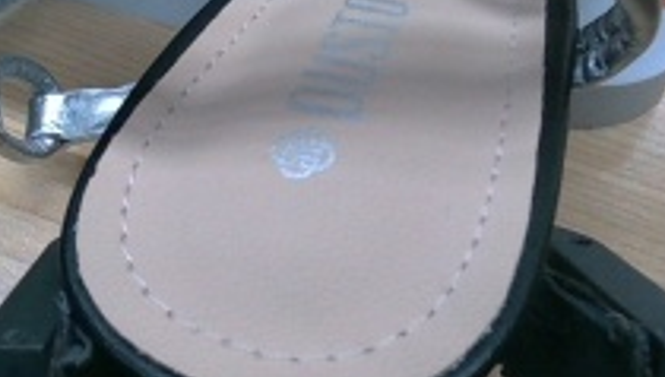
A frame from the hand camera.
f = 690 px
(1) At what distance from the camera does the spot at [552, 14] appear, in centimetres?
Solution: Roughly 9.5cm from the viewpoint.
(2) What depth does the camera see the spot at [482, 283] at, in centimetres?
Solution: 6.3cm.
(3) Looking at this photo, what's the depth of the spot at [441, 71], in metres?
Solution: 0.088m, roughly.
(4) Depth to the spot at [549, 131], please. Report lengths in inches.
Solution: About 3.0in.
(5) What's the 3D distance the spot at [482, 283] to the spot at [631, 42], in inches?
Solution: Roughly 1.5in in a straight line.
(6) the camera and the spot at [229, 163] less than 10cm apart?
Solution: yes
